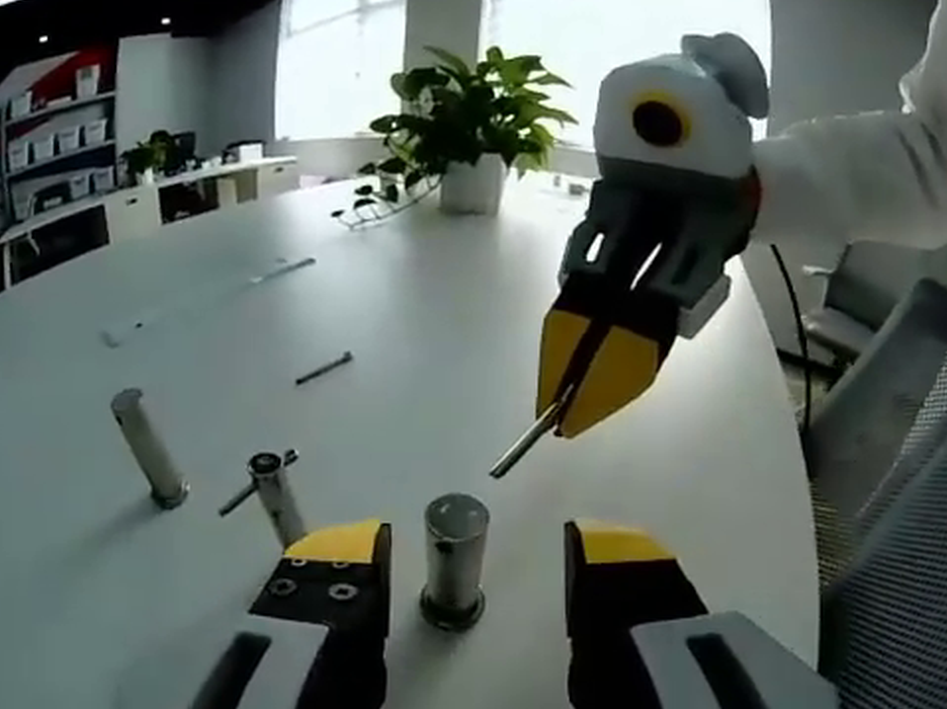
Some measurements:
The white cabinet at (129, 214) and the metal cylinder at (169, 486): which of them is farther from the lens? The white cabinet
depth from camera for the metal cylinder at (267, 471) 131 millimetres
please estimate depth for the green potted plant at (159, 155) 2198 millimetres
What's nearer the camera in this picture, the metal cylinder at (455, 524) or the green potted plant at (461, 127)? The metal cylinder
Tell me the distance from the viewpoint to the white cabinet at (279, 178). 2836 millimetres
